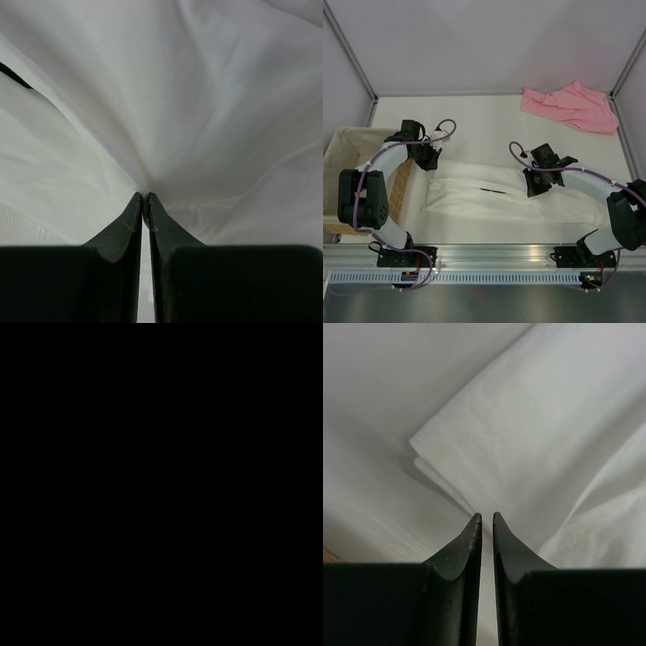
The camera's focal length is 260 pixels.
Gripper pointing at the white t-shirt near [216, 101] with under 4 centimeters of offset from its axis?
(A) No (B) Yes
(A)
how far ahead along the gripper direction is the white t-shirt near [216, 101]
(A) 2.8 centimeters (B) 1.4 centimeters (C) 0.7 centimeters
(A)
